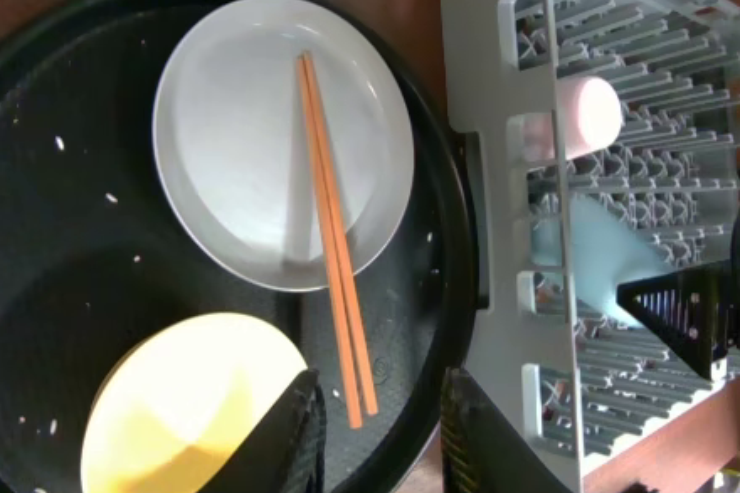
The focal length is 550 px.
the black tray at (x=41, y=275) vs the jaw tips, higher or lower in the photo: Higher.
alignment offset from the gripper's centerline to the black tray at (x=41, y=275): 17.3 cm left, 7.9 cm down.
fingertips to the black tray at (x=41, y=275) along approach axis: 15.6 cm.
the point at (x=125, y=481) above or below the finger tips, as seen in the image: Below.
